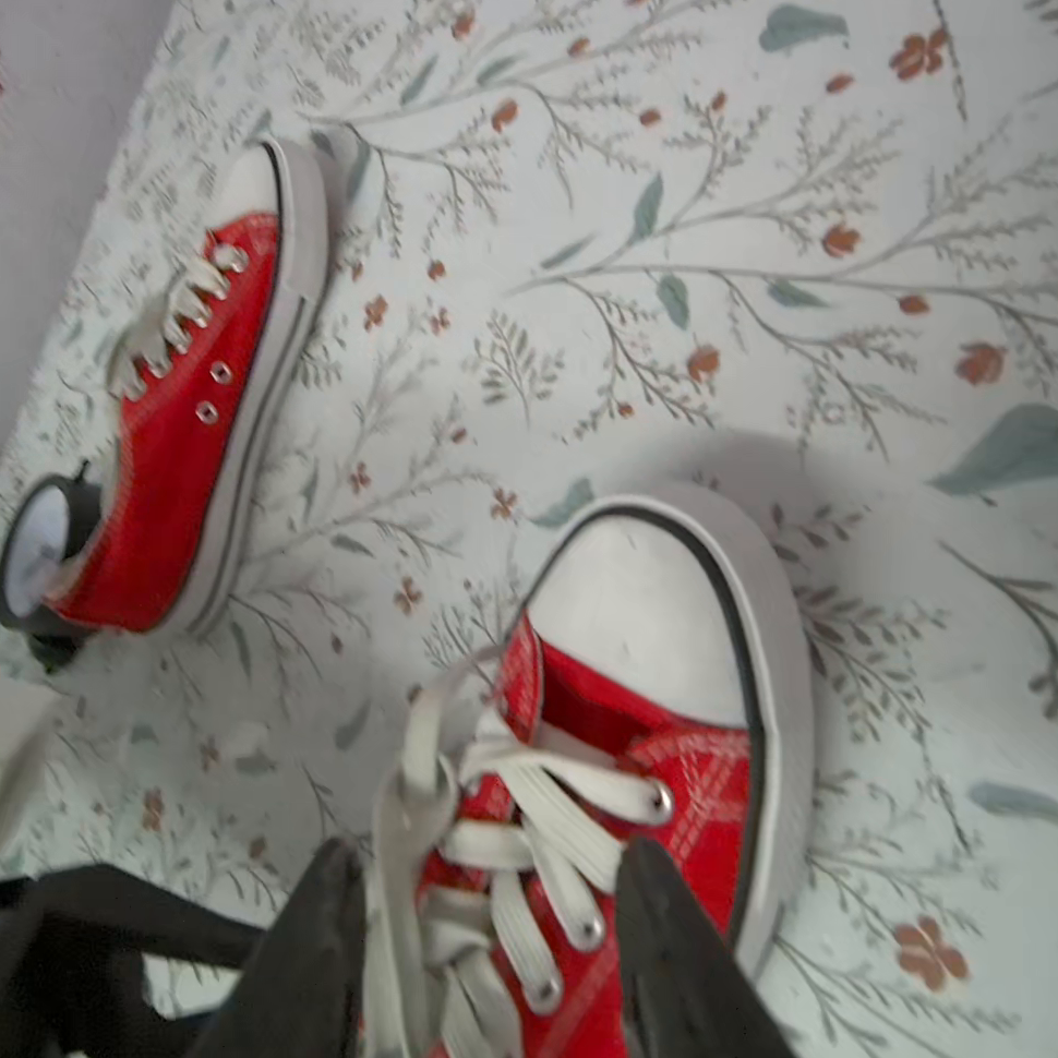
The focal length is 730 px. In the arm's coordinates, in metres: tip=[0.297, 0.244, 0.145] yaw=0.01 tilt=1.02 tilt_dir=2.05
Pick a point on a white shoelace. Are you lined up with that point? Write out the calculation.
White shoelace: at (429, 940)
Where the gripper would land if lowered straight down: (751, 847)
Offset right in the image ≈ -0.070 m
Offset up in the image ≈ -0.021 m
Image right, in the arm's axes = (cos(yaw), sin(yaw)) = (cos(0.01), sin(0.01)) = (1.000, 0.010)
Image up, in the arm's axes = (-sin(yaw), cos(yaw)) = (-0.010, 1.000)
Move = offset right × image right + offset up × image up = -0.070 × (1.000, 0.010) + (-0.021) × (-0.010, 1.000) = (-0.070, -0.022) m
New position = tip + move = (0.297, 0.244) + (-0.070, -0.022) = (0.227, 0.222) m
Length of the move = √((-0.070)² + (-0.022)²) = 0.073 m
Lined up (within 0.02 m)? 0.073 ≥ 0.02, so no
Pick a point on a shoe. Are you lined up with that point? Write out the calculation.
Shoe: at (211, 350)
Where the gripper would land if lowered straight down: (751, 847)
Offset right in the image ≈ -0.223 m
Offset up in the image ≈ 0.191 m
Image right, in the arm's axes = (cos(yaw), sin(yaw)) = (cos(0.01), sin(0.01)) = (1.000, 0.010)
Image up, in the arm's axes = (-sin(yaw), cos(yaw)) = (-0.010, 1.000)
Move = offset right × image right + offset up × image up = -0.223 × (1.000, 0.010) + 0.191 × (-0.010, 1.000) = (-0.225, 0.189) m
New position = tip + move = (0.297, 0.244) + (-0.225, 0.189) = (0.072, 0.433) m
Length of the move = √((-0.225)² + 0.189²) = 0.294 m
Lined up (within 0.02 m)? 0.294 ≥ 0.02, so no
